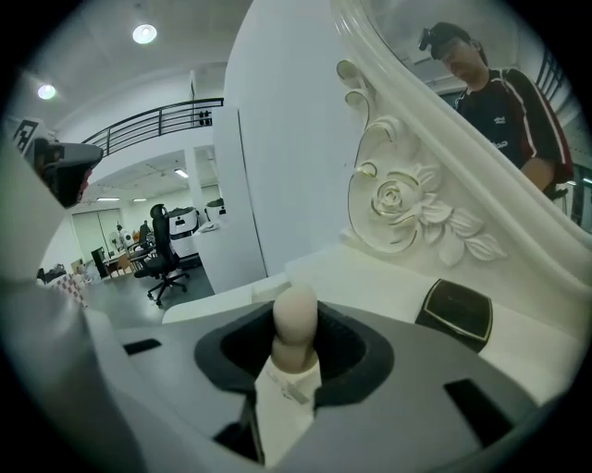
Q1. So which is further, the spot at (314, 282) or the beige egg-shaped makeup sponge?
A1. Between the beige egg-shaped makeup sponge and the spot at (314, 282), the one that lies farther from the camera is the spot at (314, 282).

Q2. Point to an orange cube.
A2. I can't tell, because I don't see any orange cube.

